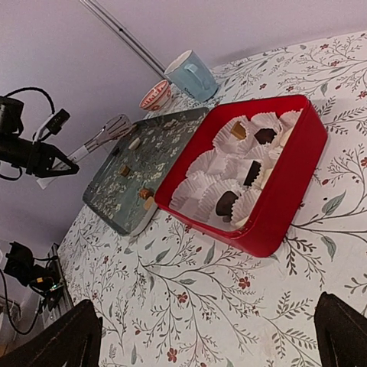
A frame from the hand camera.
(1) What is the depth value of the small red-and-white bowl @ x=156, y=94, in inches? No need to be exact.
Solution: 29 inches
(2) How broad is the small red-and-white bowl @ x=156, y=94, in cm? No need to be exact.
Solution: 10 centimeters
